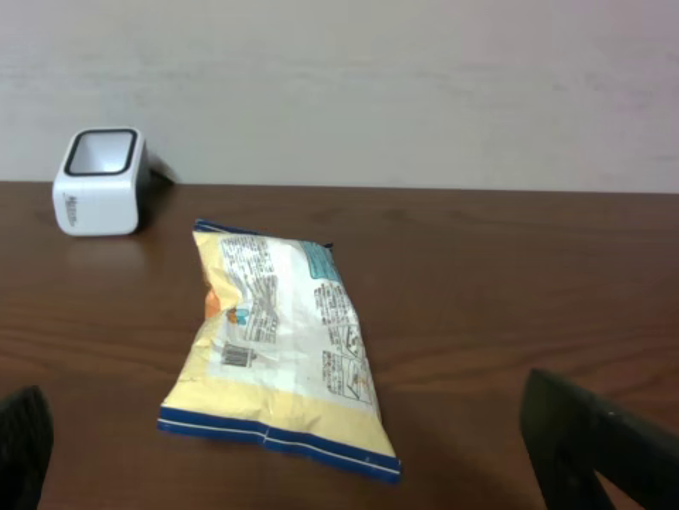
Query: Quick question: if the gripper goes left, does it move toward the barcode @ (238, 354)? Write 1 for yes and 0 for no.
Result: 1
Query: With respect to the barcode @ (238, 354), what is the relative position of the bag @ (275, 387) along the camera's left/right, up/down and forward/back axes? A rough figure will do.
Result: 2 cm to the right, 1 cm down and 2 cm back
